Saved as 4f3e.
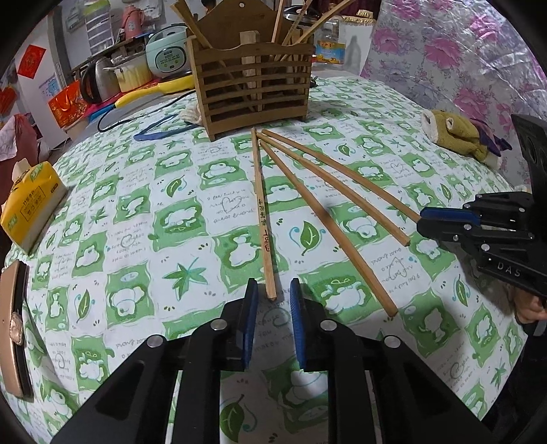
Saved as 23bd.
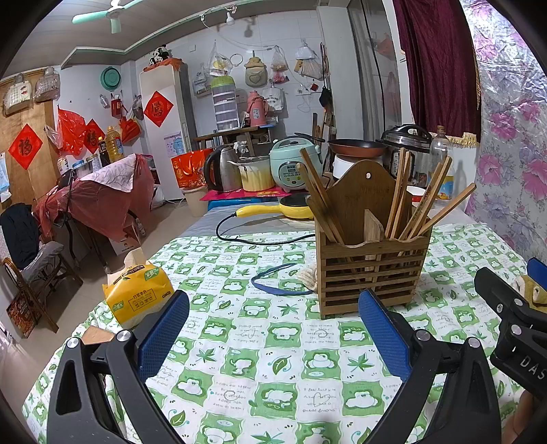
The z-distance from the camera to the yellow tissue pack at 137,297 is 262 mm.
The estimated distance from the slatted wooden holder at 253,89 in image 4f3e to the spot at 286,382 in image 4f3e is 276 mm.
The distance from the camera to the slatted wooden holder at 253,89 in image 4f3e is 206 mm.
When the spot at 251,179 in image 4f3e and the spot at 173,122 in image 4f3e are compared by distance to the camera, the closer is the spot at 251,179 in image 4f3e.
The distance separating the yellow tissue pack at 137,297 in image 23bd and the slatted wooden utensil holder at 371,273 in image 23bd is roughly 333 mm.
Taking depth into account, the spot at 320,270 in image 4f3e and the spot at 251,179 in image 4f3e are 104 mm apart.
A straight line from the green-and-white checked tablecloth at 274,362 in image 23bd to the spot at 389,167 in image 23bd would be 857 mm long.
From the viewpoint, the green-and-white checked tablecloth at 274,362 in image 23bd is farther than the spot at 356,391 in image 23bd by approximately 51 mm.
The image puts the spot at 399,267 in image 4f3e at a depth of 134 mm.
